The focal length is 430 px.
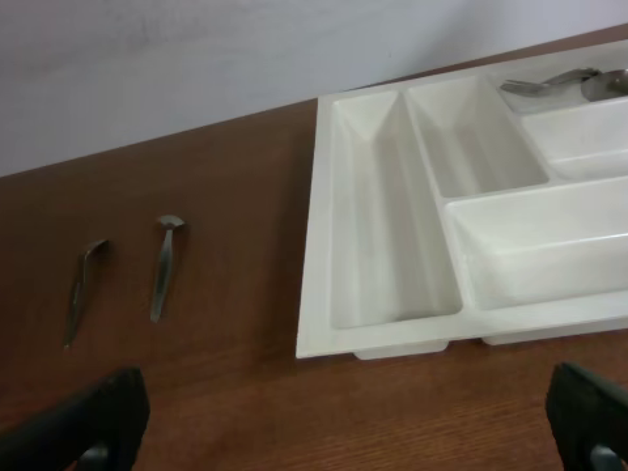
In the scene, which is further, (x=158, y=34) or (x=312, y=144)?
(x=158, y=34)

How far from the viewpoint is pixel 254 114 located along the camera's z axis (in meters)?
0.59

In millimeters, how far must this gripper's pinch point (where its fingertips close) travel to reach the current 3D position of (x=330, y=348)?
126

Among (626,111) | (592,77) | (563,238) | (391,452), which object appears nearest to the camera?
(391,452)

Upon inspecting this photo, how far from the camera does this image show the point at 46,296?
395mm

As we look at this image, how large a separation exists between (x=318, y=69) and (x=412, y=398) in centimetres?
45.6

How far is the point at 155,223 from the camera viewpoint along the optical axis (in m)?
0.44

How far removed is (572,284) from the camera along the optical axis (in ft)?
0.87

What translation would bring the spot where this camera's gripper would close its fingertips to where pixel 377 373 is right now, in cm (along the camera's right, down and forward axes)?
(3.1, 5.0, 16.2)

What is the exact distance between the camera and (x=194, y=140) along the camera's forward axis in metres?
0.57

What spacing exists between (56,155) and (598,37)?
752 millimetres

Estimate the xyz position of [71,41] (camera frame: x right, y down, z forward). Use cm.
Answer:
(-28.8, -23.2, 53.0)

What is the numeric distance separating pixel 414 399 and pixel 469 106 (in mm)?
319

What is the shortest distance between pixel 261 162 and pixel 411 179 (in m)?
0.18

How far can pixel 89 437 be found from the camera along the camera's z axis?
79 millimetres

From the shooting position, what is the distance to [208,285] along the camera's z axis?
1.158 feet

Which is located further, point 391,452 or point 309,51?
point 309,51

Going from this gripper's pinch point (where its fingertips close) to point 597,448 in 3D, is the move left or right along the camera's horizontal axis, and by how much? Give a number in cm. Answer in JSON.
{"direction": "right", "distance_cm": 4.7}

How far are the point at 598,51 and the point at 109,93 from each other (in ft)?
1.88

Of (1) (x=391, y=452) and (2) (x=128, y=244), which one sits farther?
(2) (x=128, y=244)

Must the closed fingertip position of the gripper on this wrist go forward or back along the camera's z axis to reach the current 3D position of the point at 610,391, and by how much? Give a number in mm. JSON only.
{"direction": "back", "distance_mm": 24}

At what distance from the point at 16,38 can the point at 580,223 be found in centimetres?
62.7

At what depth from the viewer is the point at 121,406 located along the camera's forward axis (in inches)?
3.48

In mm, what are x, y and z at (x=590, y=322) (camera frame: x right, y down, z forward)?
(135, 42, 194)

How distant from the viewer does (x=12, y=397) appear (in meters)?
0.32

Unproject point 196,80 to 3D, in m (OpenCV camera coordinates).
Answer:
(-0.150, -0.201, 0.564)

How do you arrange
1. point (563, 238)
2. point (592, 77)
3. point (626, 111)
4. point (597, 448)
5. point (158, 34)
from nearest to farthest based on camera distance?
point (597, 448) → point (563, 238) → point (626, 111) → point (592, 77) → point (158, 34)
